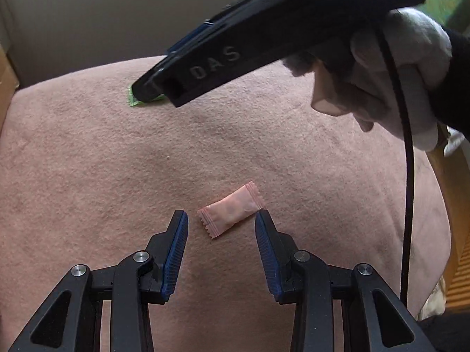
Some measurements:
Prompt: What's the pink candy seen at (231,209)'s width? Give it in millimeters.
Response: 21 millimeters

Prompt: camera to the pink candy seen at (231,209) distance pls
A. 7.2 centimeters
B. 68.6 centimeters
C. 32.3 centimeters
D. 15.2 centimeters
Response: D

